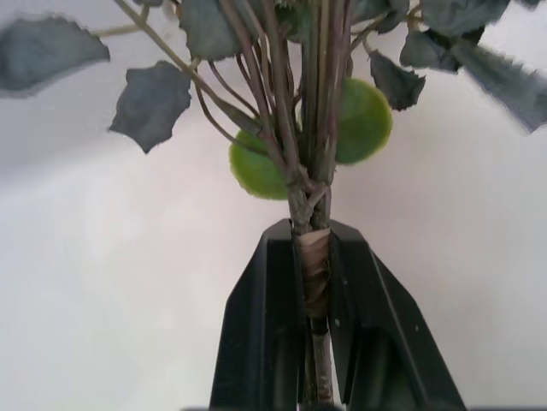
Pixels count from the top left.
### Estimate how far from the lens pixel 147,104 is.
roughly 93 mm

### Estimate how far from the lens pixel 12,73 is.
roughly 88 mm

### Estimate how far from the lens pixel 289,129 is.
roughly 79 mm

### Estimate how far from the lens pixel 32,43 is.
roughly 86 mm

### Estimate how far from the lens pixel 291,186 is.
roughly 82 mm

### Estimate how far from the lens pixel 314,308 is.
roughly 84 mm

